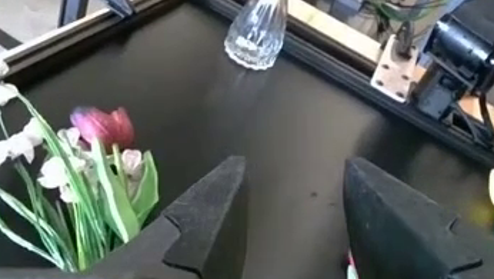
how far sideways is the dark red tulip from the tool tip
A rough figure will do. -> 137 mm left
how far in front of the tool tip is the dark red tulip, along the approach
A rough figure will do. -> 245 mm
